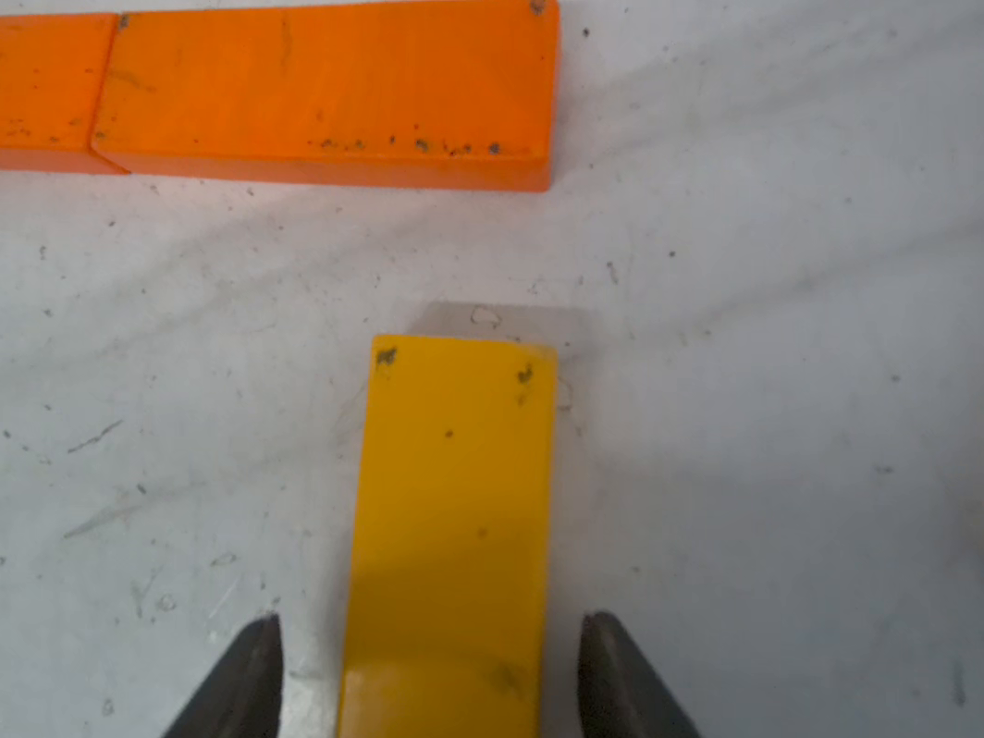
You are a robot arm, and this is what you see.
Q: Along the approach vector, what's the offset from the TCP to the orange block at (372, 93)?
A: Approximately 1.9 inches.
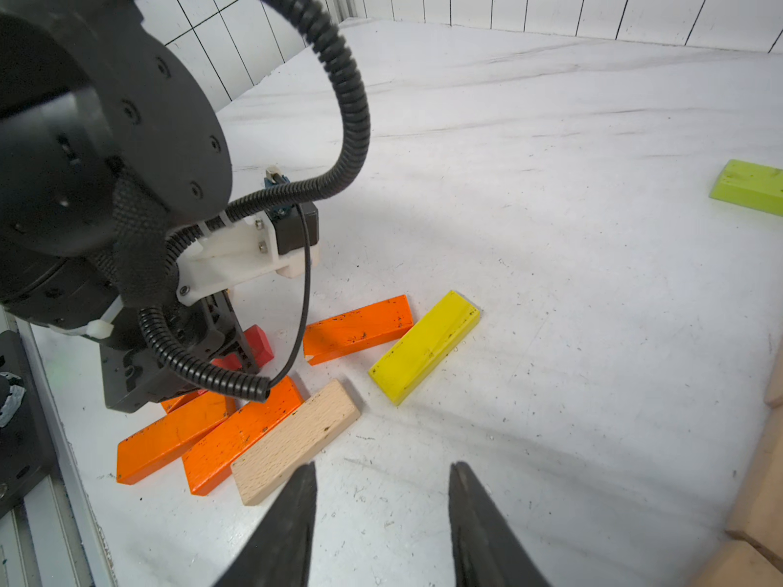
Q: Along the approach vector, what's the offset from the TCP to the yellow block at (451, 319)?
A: Approximately 5.9 inches.
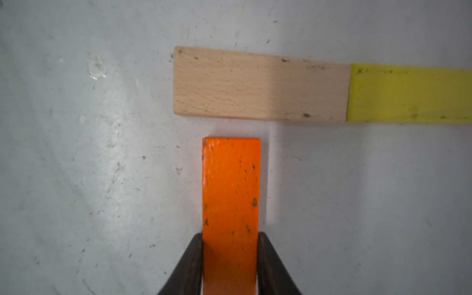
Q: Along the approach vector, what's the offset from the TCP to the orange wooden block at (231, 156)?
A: Approximately 0.2 inches.
